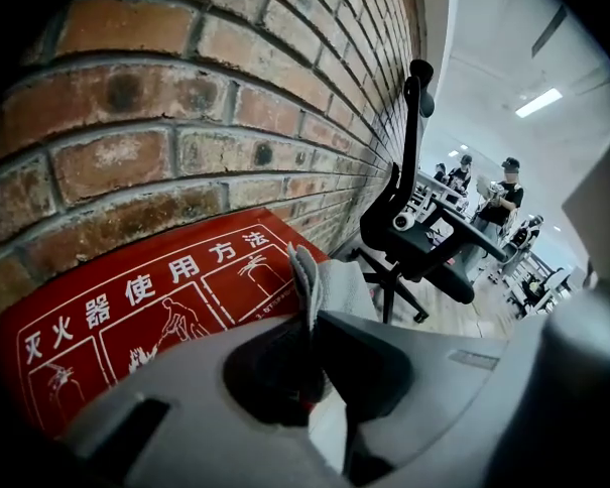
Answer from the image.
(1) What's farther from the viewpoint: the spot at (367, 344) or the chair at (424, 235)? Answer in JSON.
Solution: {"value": "chair at (424, 235)"}
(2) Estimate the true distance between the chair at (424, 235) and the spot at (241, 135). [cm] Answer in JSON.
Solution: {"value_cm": 86.8}
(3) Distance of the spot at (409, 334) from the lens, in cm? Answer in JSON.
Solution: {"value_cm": 6.2}
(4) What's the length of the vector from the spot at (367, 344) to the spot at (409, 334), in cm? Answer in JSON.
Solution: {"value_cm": 2.2}
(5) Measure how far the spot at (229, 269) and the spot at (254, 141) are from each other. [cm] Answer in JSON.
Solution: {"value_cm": 16.5}
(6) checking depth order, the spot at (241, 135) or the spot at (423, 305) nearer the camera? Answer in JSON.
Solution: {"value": "spot at (241, 135)"}
